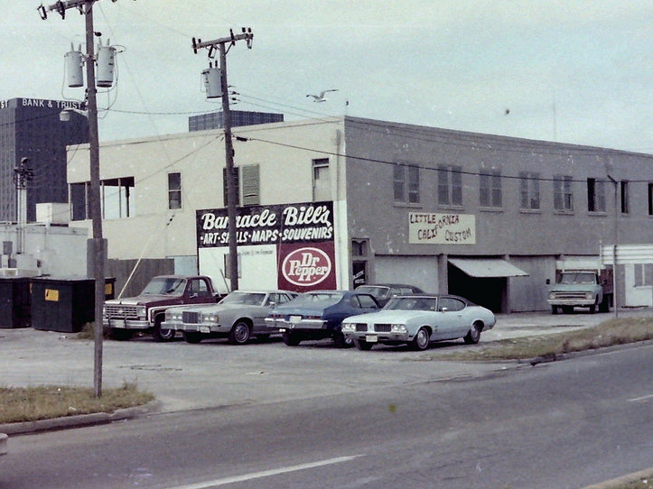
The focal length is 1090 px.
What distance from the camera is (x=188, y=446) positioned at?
42.1 ft

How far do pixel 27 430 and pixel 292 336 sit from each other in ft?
52.3

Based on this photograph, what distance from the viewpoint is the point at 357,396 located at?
719 inches

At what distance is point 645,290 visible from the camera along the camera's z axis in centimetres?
5763

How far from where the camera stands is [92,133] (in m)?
19.6

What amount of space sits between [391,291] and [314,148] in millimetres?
9640

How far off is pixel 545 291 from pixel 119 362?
31418 millimetres

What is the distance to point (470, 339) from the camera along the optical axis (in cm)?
2964

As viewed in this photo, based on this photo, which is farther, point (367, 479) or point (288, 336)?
point (288, 336)

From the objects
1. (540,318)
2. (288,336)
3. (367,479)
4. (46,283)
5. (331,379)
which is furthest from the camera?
(540,318)

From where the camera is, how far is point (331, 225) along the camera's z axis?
42.1 m

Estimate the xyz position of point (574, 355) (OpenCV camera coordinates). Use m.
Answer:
(5.90, 2.63, 25.89)

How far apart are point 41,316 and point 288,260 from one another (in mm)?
10219

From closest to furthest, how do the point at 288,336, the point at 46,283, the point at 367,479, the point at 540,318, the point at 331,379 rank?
1. the point at 367,479
2. the point at 331,379
3. the point at 288,336
4. the point at 46,283
5. the point at 540,318

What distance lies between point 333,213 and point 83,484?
105 feet

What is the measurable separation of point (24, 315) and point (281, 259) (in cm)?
1023

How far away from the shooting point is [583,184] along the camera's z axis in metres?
55.3

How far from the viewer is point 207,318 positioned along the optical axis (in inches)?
1211

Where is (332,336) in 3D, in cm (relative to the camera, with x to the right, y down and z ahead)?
(17, 247, 2937)

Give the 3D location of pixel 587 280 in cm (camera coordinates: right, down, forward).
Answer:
(1165, 159, 4858)

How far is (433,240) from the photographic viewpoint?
45727 mm

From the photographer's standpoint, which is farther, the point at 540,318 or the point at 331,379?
the point at 540,318

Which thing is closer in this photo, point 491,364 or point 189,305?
point 491,364
